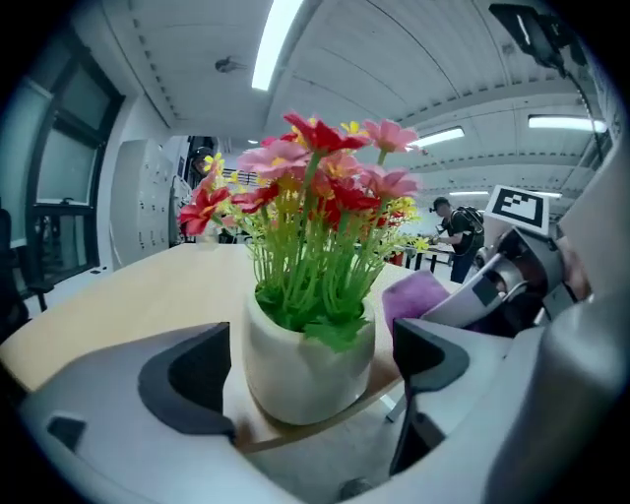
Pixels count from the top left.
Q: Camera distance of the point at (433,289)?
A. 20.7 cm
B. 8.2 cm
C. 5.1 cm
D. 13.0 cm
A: D
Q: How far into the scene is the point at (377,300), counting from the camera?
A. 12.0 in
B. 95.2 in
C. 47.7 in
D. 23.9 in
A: A
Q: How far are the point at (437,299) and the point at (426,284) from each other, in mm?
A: 20 mm
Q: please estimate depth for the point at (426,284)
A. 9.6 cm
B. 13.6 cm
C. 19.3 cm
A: B
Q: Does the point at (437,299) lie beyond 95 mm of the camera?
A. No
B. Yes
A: B
